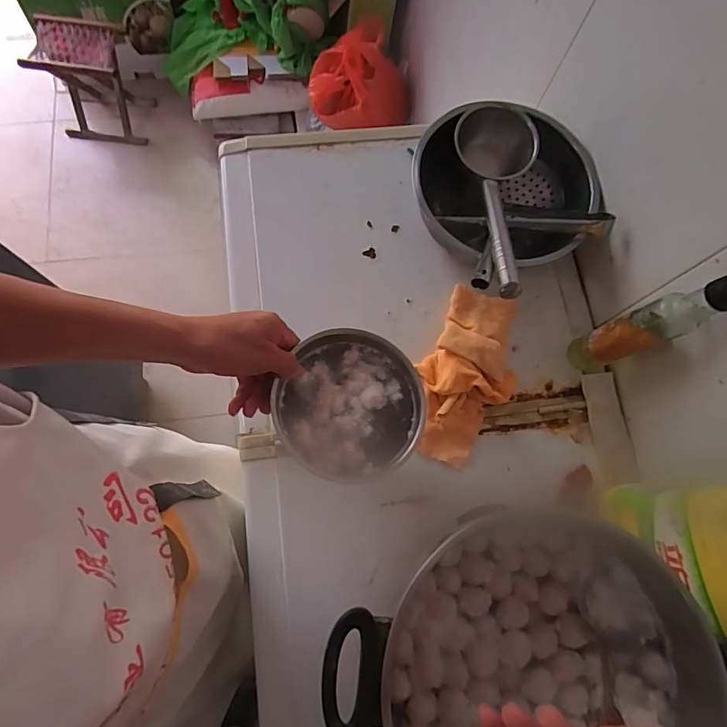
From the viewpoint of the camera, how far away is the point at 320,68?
4.513ft

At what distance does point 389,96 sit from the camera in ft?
4.792

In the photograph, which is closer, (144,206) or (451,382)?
(451,382)

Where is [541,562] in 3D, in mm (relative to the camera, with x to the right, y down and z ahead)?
(179, 202, 470)

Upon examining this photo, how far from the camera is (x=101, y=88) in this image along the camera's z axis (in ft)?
5.526

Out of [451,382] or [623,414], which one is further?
[623,414]

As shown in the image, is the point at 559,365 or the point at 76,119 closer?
the point at 559,365

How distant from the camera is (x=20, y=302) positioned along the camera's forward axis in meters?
0.377

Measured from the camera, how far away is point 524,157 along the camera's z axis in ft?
2.358

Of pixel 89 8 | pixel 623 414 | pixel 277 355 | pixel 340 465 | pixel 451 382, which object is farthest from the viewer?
pixel 89 8

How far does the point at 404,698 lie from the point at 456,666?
0.186 ft

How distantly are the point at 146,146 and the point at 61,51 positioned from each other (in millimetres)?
377

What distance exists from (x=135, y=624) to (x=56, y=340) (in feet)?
0.803

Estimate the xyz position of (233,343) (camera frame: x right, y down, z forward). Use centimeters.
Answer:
(-12.2, -1.9, 41.9)

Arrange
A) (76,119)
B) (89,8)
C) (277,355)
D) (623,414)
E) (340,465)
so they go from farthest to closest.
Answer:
(76,119) > (89,8) > (623,414) > (340,465) > (277,355)

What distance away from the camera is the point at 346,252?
693 millimetres

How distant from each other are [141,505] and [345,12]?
5.411 feet

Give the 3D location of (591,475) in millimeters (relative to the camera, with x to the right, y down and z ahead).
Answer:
(308, 152, 631)

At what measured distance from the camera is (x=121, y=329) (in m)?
0.400

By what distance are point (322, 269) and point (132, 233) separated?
1287mm

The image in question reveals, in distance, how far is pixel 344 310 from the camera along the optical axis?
2.206 feet

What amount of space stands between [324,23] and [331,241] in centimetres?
125.1

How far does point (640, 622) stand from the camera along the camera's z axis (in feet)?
1.528
